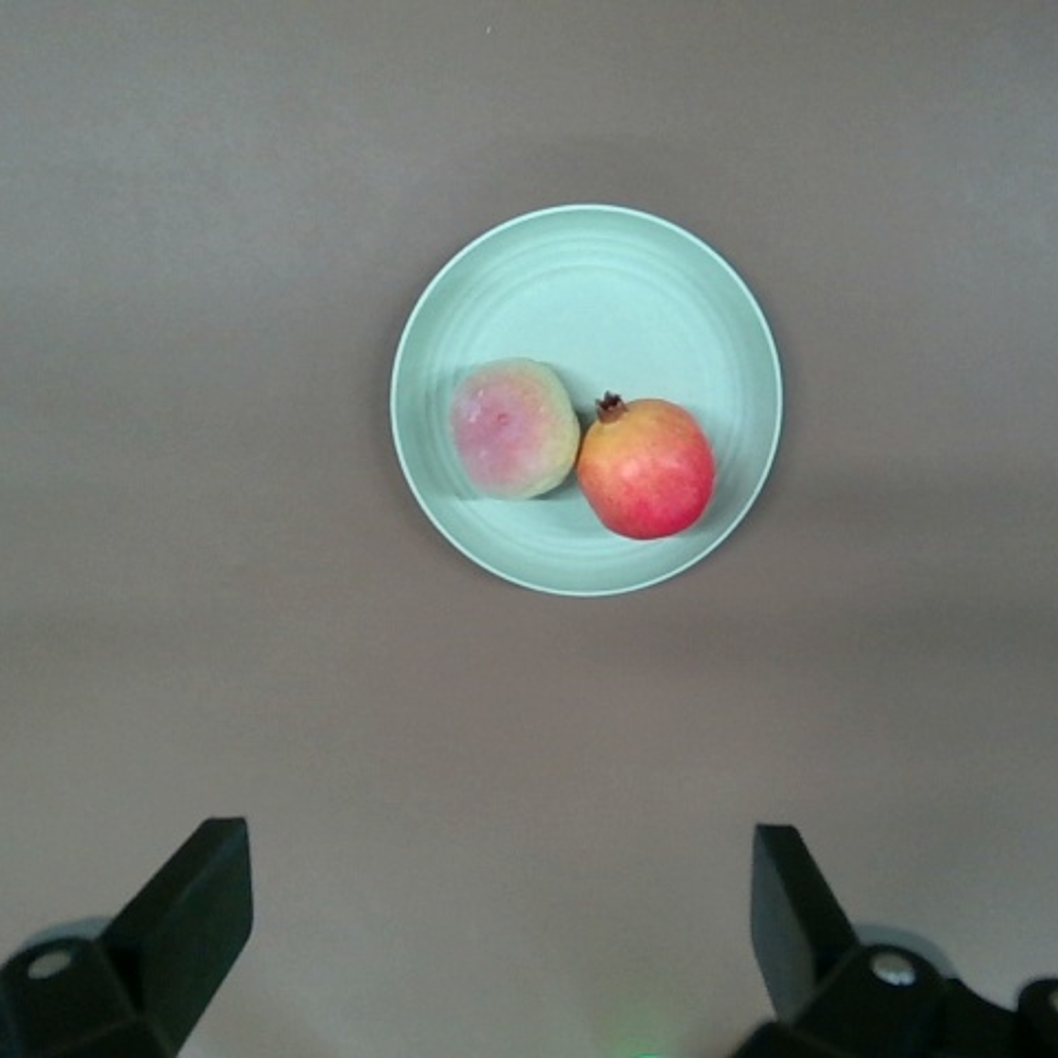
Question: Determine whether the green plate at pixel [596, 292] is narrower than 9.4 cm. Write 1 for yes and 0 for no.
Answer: 0

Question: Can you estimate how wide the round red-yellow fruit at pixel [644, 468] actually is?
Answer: approximately 7.3 cm

